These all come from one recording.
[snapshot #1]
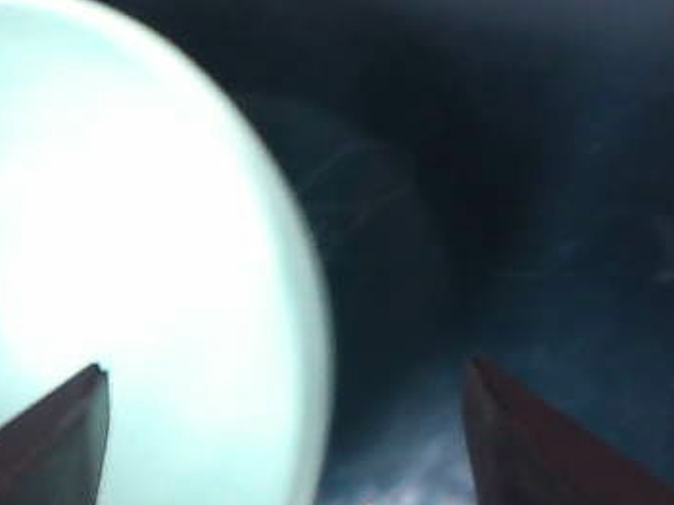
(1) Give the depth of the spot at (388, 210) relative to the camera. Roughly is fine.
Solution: 7 in
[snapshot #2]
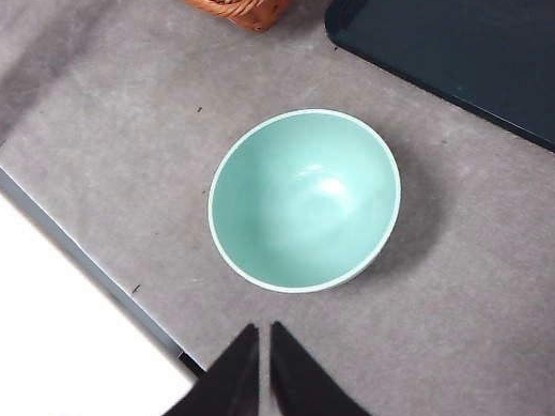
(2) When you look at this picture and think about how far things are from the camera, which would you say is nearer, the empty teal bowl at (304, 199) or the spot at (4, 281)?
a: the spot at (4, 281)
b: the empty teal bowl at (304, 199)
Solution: b: the empty teal bowl at (304, 199)
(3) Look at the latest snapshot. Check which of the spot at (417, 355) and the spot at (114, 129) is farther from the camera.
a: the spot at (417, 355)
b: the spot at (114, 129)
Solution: b: the spot at (114, 129)
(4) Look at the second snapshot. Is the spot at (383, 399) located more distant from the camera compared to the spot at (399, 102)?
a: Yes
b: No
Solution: b: No
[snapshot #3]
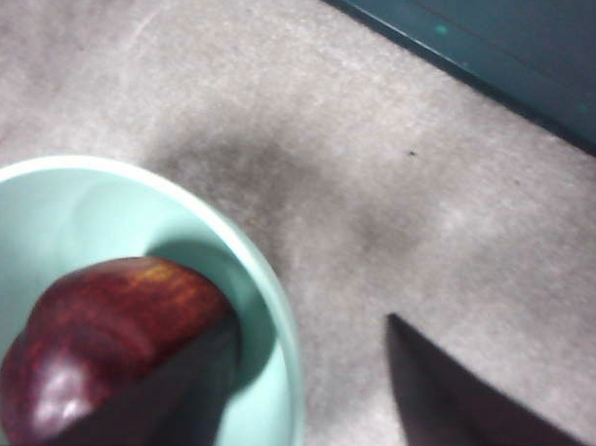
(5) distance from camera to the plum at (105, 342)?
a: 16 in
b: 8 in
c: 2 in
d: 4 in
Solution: d: 4 in
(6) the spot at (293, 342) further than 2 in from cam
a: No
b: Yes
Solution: b: Yes
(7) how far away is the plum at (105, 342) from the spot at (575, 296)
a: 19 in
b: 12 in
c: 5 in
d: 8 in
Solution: c: 5 in
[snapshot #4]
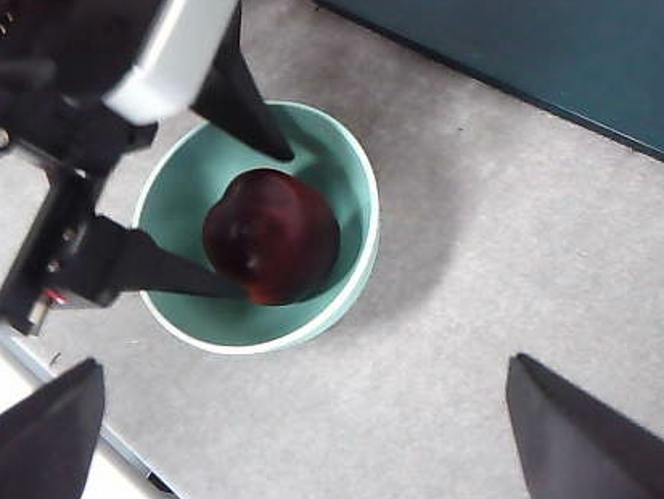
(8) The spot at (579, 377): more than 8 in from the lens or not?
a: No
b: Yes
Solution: b: Yes
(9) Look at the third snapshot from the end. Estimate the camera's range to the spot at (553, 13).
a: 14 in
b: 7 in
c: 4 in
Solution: a: 14 in
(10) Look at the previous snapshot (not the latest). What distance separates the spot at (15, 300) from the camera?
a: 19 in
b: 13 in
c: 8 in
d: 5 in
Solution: d: 5 in
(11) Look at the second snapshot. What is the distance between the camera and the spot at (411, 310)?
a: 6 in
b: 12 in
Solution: b: 12 in
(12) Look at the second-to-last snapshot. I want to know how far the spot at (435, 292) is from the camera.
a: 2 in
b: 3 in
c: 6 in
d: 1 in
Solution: c: 6 in
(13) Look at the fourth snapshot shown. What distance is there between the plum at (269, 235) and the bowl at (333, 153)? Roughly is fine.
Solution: 2 in
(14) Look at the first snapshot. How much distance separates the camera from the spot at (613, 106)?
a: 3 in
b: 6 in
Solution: b: 6 in
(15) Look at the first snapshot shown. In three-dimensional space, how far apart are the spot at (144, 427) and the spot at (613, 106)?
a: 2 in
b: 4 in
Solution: b: 4 in
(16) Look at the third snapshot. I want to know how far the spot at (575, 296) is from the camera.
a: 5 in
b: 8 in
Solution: a: 5 in
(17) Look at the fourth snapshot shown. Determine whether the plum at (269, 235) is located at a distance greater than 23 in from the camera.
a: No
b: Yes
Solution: a: No
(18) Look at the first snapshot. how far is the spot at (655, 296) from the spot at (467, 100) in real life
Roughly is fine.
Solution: 2 in
